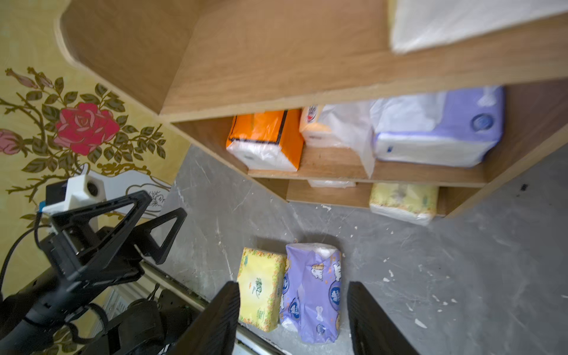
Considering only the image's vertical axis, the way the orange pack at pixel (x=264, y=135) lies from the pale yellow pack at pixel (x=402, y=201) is up.
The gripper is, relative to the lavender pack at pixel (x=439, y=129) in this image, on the left.
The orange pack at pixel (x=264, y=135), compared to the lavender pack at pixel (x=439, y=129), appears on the left side in the image.
